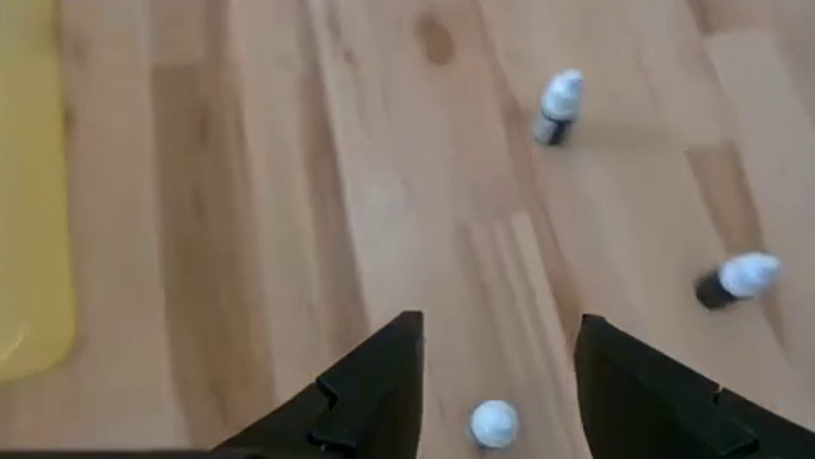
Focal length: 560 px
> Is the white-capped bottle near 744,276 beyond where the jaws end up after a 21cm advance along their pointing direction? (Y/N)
N
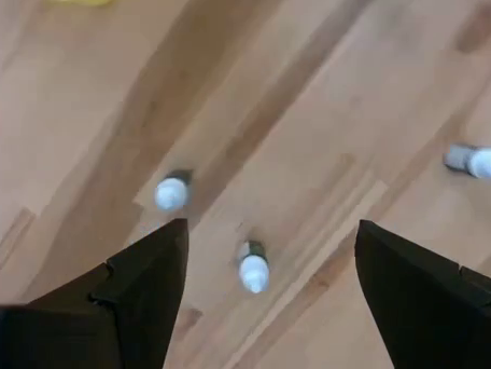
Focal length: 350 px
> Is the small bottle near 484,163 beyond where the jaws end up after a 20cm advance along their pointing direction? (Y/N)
N
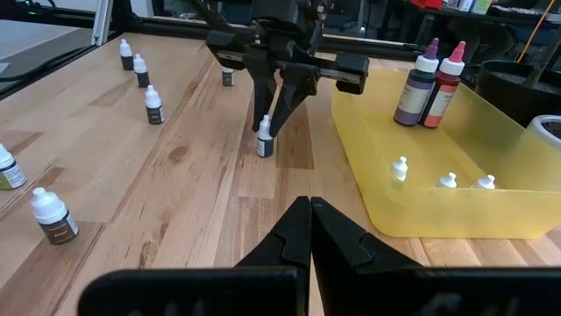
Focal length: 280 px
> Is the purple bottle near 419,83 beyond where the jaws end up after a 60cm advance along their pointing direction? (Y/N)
N
